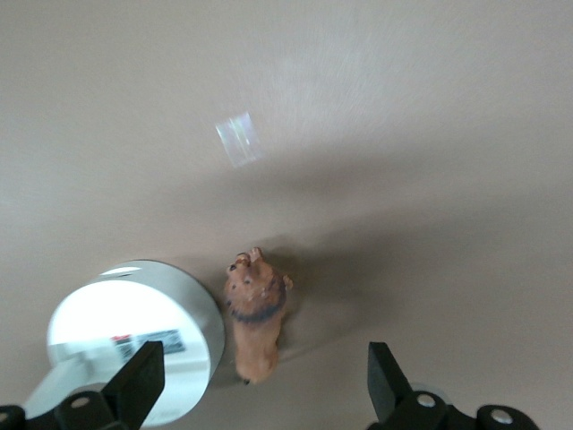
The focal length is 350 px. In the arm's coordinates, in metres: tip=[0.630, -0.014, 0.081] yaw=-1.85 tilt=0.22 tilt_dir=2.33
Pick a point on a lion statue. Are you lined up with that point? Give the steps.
Lion statue: pixel (257, 323)
Spot straight below the gripper: (276, 317)
Error right in the picture ≈ -0.010 m
Error up in the picture ≈ -0.002 m
Picture right, in the arm's axes = (cos(yaw), sin(yaw)) = (cos(-1.85), sin(-1.85)) = (-0.276, -0.961)
Picture up, in the arm's axes = (-sin(yaw), cos(yaw)) = (0.961, -0.276)
Move = error right × picture right + error up × picture up = -0.010 × (-0.276, -0.961) + (-0.002) × (0.961, -0.276) = (0.001, 0.010) m
Target = tip + move = (0.630, -0.014) + (0.001, 0.010) = (0.631, -0.004) m
Distance to move = √(0.001² + 0.010²) = 0.010 m
Lined up (within 0.02 m)? 0.010 < 0.02, so yes
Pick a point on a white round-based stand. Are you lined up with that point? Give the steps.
White round-based stand: pixel (135, 336)
Spot straight below the gripper: (276, 317)
Error right in the picture ≈ -0.106 m
Error up in the picture ≈ -0.041 m
Picture right, in the arm's axes = (cos(yaw), sin(yaw)) = (cos(-1.85), sin(-1.85)) = (-0.276, -0.961)
Picture up, in the arm's axes = (-sin(yaw), cos(yaw)) = (0.961, -0.276)
Move = error right × picture right + error up × picture up = -0.106 × (-0.276, -0.961) + (-0.041) × (0.961, -0.276) = (-0.010, 0.113) m
Target = tip + move = (0.630, -0.014) + (-0.010, 0.113) = (0.620, 0.099) m
Distance to move = √((-0.010)² + 0.113²) = 0.113 m
Lined up (within 0.02 m)? 0.113 ≥ 0.02, so no
